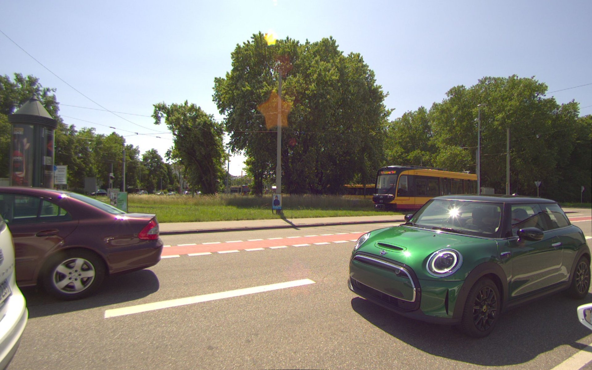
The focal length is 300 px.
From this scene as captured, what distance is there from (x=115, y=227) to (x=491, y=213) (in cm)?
601

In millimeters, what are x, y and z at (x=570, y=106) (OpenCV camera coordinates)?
(45147, -12791, 50329)

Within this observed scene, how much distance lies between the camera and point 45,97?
261 feet

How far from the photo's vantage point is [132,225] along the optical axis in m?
4.41

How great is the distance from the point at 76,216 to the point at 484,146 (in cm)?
5933

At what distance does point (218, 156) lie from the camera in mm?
38578

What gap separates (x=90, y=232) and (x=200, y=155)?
3862cm

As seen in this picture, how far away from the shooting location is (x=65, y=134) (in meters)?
70.0

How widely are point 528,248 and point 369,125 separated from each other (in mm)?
33930

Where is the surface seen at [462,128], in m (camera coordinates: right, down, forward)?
(30.44, -10.50, 56.29)

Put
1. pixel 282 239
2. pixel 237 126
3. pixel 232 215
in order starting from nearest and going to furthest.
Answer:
1. pixel 282 239
2. pixel 232 215
3. pixel 237 126

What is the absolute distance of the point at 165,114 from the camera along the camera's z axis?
4090cm

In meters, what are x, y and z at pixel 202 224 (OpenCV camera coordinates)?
(-4.00, 1.48, 12.65)

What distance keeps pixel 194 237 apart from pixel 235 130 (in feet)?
81.6

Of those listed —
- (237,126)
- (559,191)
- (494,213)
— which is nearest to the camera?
(494,213)

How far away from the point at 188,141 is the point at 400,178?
2721cm

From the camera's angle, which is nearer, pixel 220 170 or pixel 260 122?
pixel 260 122

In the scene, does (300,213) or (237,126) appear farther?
(237,126)

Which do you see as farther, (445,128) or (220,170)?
(445,128)

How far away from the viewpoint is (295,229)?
11738mm

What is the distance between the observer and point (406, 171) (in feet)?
74.1

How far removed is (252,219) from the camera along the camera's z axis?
48.9 ft

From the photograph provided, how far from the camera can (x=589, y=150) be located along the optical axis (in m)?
51.3
